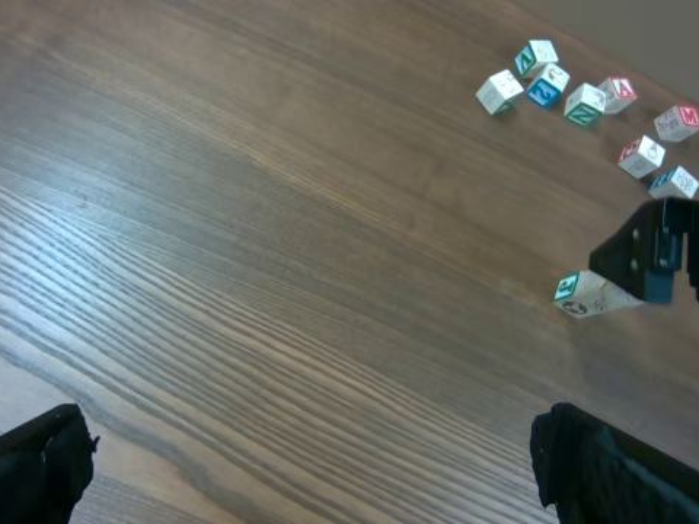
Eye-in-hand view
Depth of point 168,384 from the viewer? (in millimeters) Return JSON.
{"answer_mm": 339}
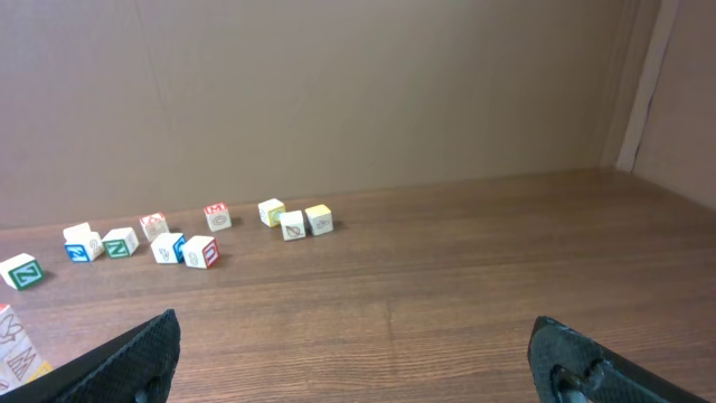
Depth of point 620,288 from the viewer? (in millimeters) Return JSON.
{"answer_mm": 374}
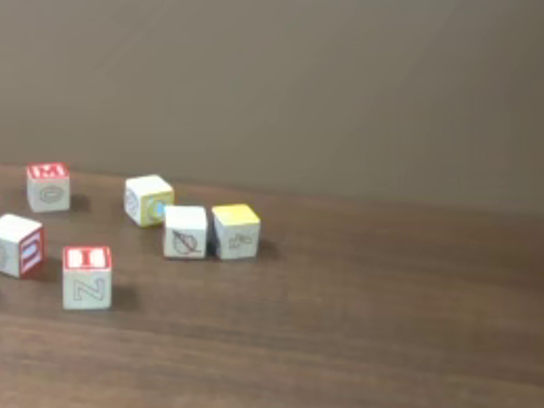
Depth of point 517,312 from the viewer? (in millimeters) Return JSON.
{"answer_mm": 503}
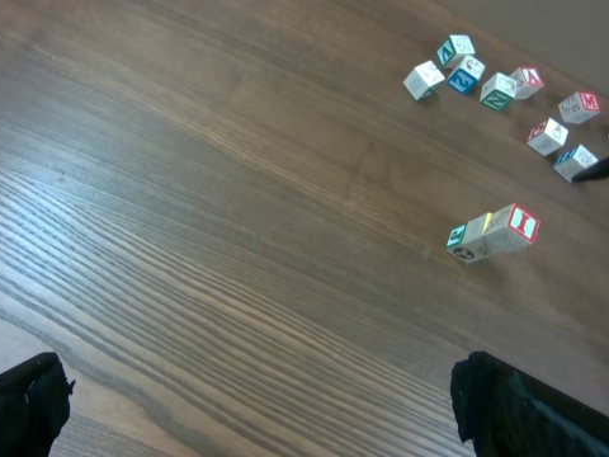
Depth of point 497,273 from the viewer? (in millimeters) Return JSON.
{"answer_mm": 480}
